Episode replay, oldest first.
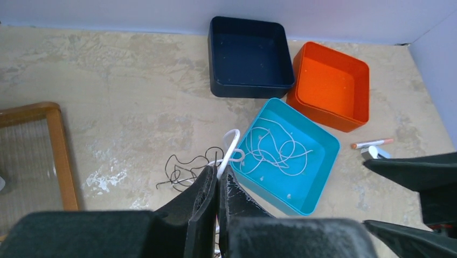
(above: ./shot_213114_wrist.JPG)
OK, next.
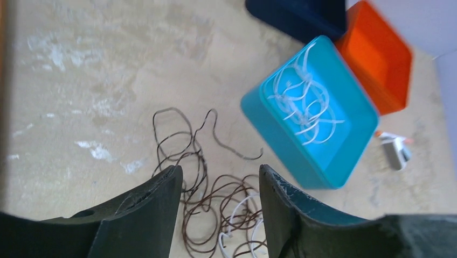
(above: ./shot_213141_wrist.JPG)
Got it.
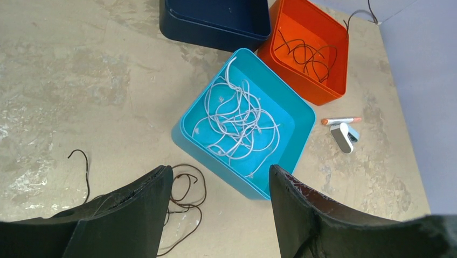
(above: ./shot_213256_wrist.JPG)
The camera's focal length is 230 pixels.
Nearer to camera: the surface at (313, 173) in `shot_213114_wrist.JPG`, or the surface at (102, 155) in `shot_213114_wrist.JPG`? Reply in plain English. Comparing the surface at (313, 173) in `shot_213114_wrist.JPG` with the surface at (102, 155) in `shot_213114_wrist.JPG`, the nearer to the camera is the surface at (102, 155) in `shot_213114_wrist.JPG`.
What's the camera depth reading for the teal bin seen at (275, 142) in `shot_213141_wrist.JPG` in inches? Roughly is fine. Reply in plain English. The camera sees the teal bin seen at (275, 142) in `shot_213141_wrist.JPG` at a depth of 13 inches.
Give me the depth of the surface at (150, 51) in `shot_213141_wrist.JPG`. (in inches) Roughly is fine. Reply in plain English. Judging by eye, the surface at (150, 51) in `shot_213141_wrist.JPG` is 12 inches from the camera.
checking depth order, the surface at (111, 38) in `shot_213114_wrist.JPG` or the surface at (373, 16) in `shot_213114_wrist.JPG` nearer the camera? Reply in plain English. In the depth comparison of the surface at (111, 38) in `shot_213114_wrist.JPG` and the surface at (373, 16) in `shot_213114_wrist.JPG`, the closer one is the surface at (111, 38) in `shot_213114_wrist.JPG`.
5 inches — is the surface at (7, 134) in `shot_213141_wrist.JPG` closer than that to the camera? No.
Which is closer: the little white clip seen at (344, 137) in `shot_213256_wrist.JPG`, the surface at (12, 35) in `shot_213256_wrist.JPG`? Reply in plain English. Comparing how far the little white clip seen at (344, 137) in `shot_213256_wrist.JPG` and the surface at (12, 35) in `shot_213256_wrist.JPG` are from the camera, the nearer is the surface at (12, 35) in `shot_213256_wrist.JPG`.
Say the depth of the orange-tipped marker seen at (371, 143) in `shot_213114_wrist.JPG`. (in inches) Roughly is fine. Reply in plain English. Along the camera's viewing axis, the orange-tipped marker seen at (371, 143) in `shot_213114_wrist.JPG` is 22 inches out.
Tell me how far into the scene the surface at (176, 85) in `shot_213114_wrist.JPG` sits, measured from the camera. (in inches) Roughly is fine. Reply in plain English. Looking through the camera, the surface at (176, 85) in `shot_213114_wrist.JPG` is about 20 inches away.
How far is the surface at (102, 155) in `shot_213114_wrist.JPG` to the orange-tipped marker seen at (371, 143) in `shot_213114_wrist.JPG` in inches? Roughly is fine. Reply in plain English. A string stretched from the surface at (102, 155) in `shot_213114_wrist.JPG` to the orange-tipped marker seen at (371, 143) in `shot_213114_wrist.JPG` would measure 24 inches.
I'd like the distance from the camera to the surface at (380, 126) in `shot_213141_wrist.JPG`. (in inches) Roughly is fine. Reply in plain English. Relative to the camera, the surface at (380, 126) in `shot_213141_wrist.JPG` sits at a depth of 20 inches.
